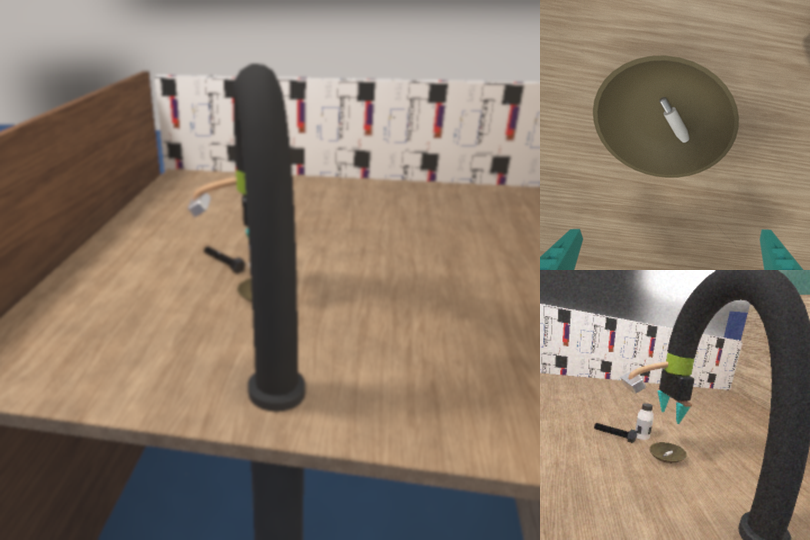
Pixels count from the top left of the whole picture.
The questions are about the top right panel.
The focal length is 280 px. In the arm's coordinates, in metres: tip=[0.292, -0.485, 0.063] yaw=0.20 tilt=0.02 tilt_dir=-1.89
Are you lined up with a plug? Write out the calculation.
Plug: pixel (674, 120)
Going straight down, the gripper lands at: (685, 105)
Offset right in the picture ≈ -0.008 m
Offset up in the picture ≈ -0.008 m
Picture right, in the arm's axes = (cos(yaw), sin(yaw)) = (cos(0.20), sin(0.20)) = (0.980, 0.199)
Picture up, in the arm's axes = (-sin(yaw), cos(yaw)) = (-0.199, 0.980)
Move = offset right · picture right + offset up · picture up = -0.008 · (0.980, 0.199) + (-0.008) · (-0.199, 0.980) = (-0.006, -0.009) m
Target = tip + move = (0.292, -0.485) + (-0.006, -0.009) = (0.286, -0.494) m
Length of the move = √((-0.006)² + (-0.009)²) = 0.011 m
Lined up (within 0.02 m)? 0.011 < 0.02, so yes
